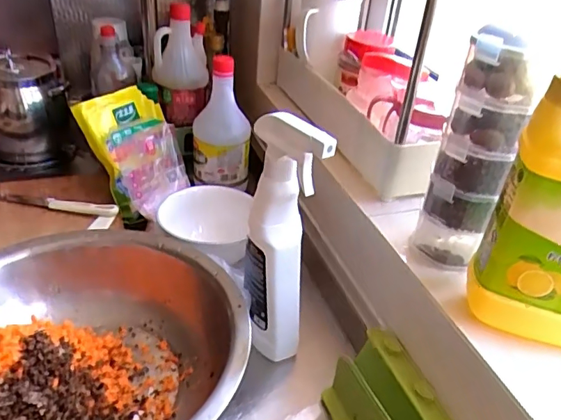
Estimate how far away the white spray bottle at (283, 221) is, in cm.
49.5
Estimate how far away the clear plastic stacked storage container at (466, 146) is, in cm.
45.7
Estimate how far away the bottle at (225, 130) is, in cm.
75.6
